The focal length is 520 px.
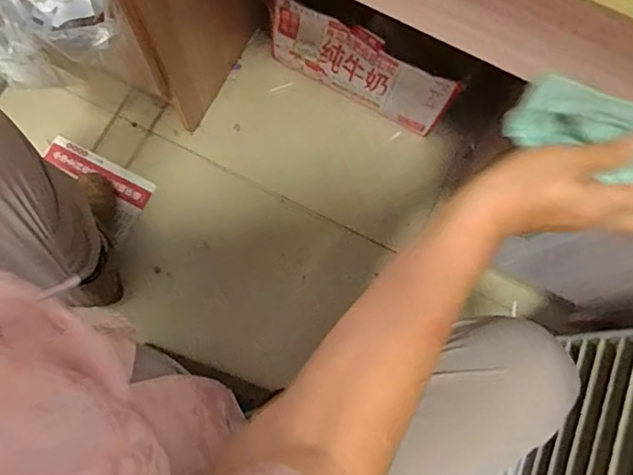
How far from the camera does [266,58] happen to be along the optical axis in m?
0.996

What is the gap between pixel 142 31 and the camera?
0.580m

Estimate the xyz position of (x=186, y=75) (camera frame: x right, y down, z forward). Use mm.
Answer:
(-228, -284, 889)

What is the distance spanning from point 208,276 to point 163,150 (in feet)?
0.830

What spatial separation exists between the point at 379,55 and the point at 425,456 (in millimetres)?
622

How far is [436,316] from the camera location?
1.138ft

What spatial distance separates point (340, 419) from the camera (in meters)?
0.324

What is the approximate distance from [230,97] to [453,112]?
43.5cm

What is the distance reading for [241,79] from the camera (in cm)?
99.0

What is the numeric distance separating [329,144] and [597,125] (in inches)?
24.67

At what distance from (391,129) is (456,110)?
5.41 inches

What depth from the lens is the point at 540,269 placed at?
0.722 meters

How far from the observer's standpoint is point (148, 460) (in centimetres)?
24.9

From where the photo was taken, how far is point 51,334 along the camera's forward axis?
0.306m

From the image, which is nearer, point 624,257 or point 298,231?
point 624,257

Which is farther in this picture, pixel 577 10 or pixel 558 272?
pixel 558 272

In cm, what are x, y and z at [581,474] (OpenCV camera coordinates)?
(28.6, 25.5, 57.5)

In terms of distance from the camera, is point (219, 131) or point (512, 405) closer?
point (512, 405)

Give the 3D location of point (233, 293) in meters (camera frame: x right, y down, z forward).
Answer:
(-0.147, 0.099, 0.905)

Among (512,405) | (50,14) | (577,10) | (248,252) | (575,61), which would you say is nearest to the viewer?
(577,10)

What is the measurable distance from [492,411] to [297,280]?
51.1cm

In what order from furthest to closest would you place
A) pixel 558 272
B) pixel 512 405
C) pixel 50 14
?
pixel 558 272
pixel 50 14
pixel 512 405

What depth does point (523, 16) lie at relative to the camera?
13.59 inches
